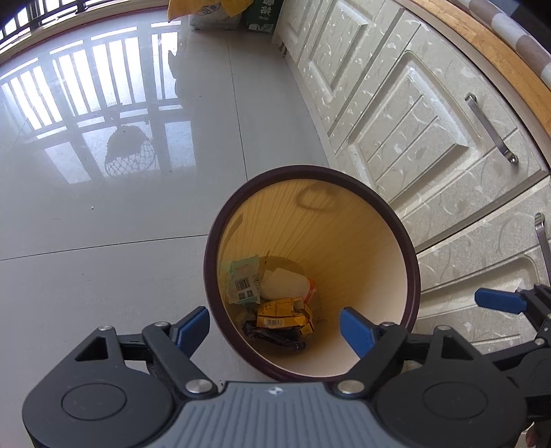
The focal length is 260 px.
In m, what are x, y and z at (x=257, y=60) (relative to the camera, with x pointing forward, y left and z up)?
(0.773, 0.066, 0.719)

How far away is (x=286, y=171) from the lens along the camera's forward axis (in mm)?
281

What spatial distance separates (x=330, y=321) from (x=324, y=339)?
4.3 centimetres

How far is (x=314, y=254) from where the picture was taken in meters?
0.458

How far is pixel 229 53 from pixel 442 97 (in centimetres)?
84.9

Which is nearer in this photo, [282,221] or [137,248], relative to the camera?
[282,221]

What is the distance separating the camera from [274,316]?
42.1 cm

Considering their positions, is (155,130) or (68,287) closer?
(68,287)

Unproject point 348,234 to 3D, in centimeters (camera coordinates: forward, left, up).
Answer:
(37.0, -10.8, 2.5)

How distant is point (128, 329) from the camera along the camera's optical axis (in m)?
0.409

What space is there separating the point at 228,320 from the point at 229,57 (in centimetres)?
96.1

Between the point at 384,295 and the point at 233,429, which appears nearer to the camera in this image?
the point at 233,429

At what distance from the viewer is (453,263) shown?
0.289m

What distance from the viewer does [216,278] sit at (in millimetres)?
230

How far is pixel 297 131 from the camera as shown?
0.669 m

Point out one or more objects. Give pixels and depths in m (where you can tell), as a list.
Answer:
- green wrapper [243,283]: 0.421 m
- yellow packet [281,312]: 0.426 m
- green box [263,16]
- dark wrapper [271,336]: 0.408 m

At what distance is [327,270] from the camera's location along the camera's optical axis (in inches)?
17.76

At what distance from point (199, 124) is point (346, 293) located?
555mm
